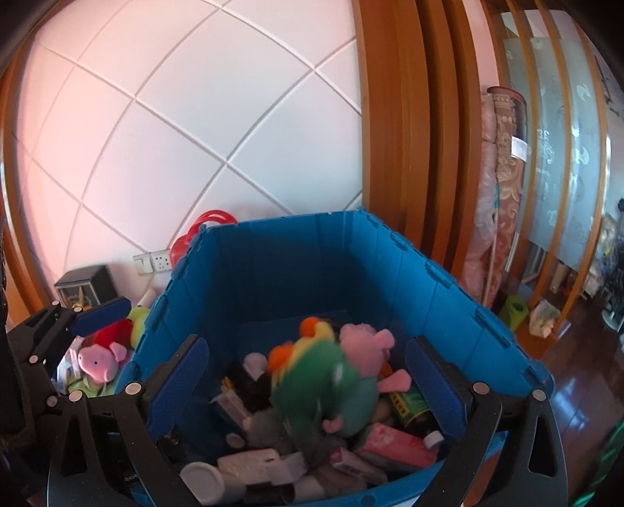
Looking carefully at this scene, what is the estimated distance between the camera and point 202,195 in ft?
2.215

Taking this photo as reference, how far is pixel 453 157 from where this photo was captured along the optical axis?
2.006 feet

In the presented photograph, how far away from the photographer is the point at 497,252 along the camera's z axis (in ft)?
2.583

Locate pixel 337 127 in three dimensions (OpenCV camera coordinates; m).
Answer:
(0.092, -0.433, 0.661)

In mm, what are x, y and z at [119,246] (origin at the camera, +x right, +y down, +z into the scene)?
(-670, -70, 666)

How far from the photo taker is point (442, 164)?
2.036 ft

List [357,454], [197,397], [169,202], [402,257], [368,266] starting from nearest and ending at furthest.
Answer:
[357,454]
[197,397]
[402,257]
[368,266]
[169,202]

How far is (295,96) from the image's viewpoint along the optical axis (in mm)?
591

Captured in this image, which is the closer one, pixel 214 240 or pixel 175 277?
pixel 175 277

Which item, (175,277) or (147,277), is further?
(147,277)

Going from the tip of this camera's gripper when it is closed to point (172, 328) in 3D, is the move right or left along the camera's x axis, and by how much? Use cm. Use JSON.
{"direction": "left", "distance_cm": 17.6}

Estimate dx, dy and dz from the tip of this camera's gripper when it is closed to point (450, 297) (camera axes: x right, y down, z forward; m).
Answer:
(0.179, 0.004, 0.136)

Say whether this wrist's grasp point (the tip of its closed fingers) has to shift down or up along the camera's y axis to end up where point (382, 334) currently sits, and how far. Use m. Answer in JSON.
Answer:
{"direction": "down", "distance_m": 0.068}

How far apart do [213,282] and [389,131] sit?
617 millimetres

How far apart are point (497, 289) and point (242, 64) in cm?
135.0

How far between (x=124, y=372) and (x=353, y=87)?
860mm

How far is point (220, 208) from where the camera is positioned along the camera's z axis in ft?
2.317

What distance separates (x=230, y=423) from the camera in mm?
299

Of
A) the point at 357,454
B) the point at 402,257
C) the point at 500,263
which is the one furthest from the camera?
the point at 500,263

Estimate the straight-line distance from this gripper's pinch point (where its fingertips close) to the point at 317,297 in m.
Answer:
0.515

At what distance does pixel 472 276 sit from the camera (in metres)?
0.859

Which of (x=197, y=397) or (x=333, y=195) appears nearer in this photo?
(x=197, y=397)

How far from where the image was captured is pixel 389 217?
2.369 feet

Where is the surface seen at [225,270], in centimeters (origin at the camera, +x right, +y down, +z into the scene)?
(-20.4, 1.2, 57.3)

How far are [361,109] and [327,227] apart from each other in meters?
0.381

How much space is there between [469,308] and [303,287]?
17.27 inches

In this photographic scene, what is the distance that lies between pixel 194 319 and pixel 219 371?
12.2 centimetres
